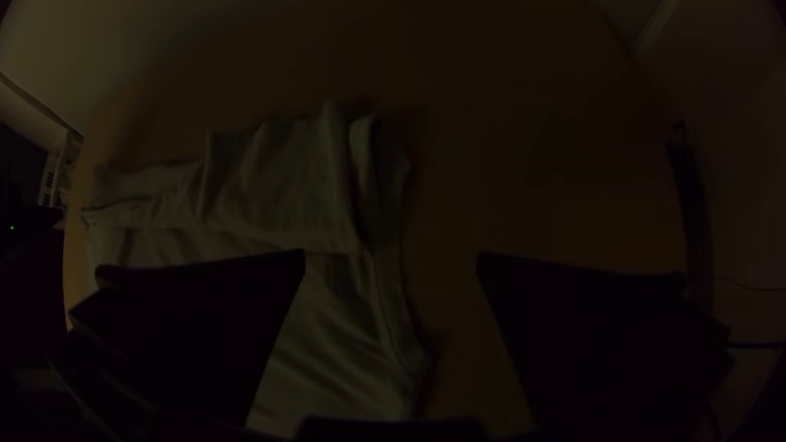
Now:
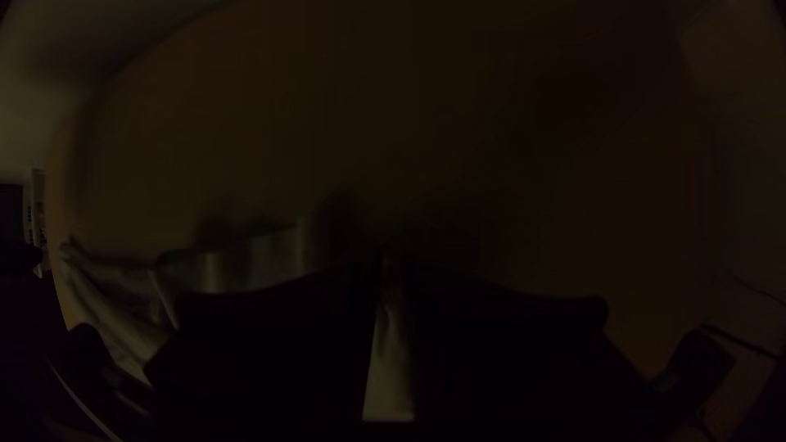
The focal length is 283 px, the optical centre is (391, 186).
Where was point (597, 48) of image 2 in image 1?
[526, 27]
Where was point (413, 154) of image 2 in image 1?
[403, 72]
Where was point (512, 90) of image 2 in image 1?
[464, 45]
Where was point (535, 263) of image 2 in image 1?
[484, 130]
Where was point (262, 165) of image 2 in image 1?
[312, 80]
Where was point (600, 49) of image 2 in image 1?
[528, 27]
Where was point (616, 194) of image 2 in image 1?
[543, 98]
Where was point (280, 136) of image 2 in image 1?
[327, 66]
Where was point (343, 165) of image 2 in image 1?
[363, 77]
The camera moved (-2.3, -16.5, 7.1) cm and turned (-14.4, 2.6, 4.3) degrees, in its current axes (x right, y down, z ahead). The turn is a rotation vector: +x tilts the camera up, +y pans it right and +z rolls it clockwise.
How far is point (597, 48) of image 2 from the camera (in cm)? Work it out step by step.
In image 1: (526, 27)
Lens distortion: too large to triangulate
Depth by eye ~ 15.6 cm
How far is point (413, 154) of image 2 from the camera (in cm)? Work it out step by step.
In image 1: (403, 72)
Lens distortion: too large to triangulate
Depth by eye ~ 16.8 cm
